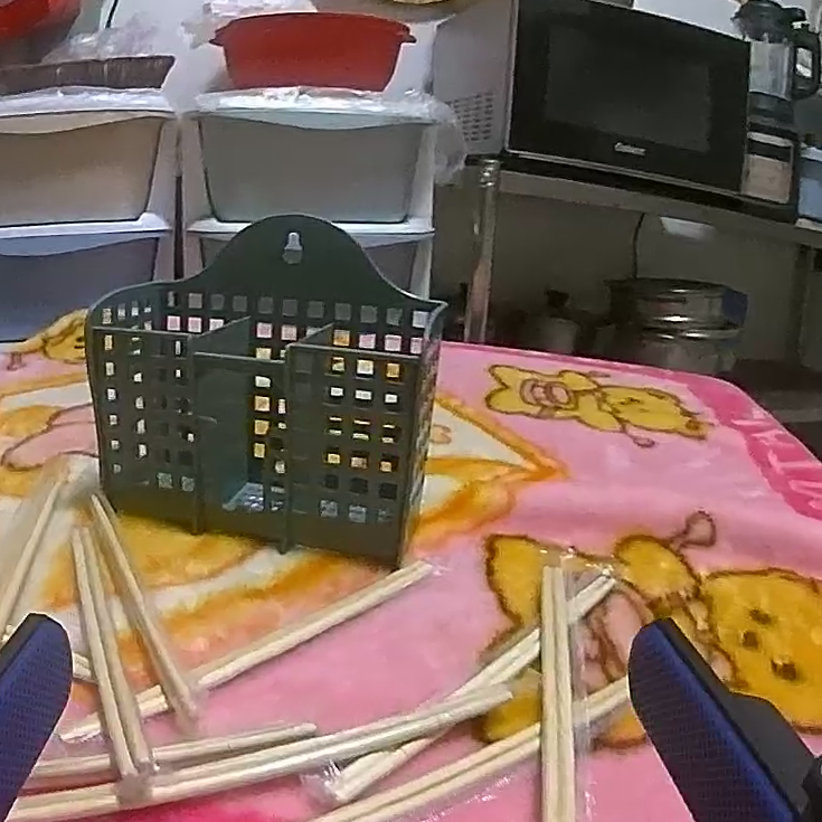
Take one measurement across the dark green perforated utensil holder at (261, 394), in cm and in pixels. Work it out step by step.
Real size ≈ 17.7 cm
Edges: (235, 534), (282, 216)
Apparent size = √((282 - 235)² + (534 - 216)²) = 321 px
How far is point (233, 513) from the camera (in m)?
0.354
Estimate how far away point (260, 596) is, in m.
0.309
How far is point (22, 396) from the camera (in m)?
0.554
